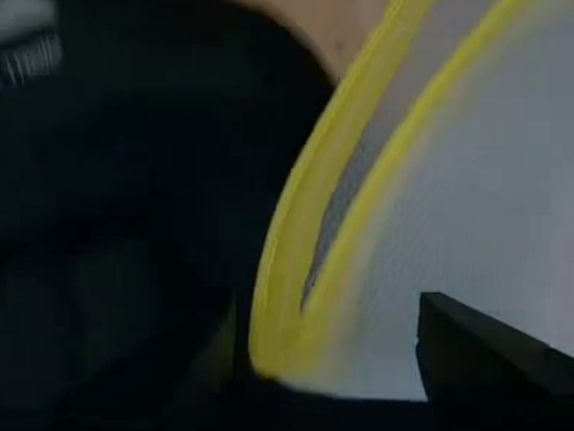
Input: Work out how far the surface at x=211, y=331 is from the camera's viewpoint. In cm, please. No need to be exact. Write numbers in words.
Output: eight centimetres
Input: Are the camera and the surface at x=106, y=225 separated by more than 9 centimetres? True or false?
Output: true
Input: Distance of the surface at x=15, y=55 from the lens? In cm, please. No need to be exact. Write numbers in words.
Output: fourteen centimetres
Input: Say the depth of the surface at x=126, y=294. In cm, please. No need to be exact. Write numbers in words.
Output: fifteen centimetres
Input: Depth to the surface at x=36, y=183, please. In cm, please. No need to be exact. Write numbers in words.
Output: fifteen centimetres
Input: distance from camera to the surface at x=30, y=295? In cm, please. No need to be exact. Write numbers in words.
Output: sixteen centimetres
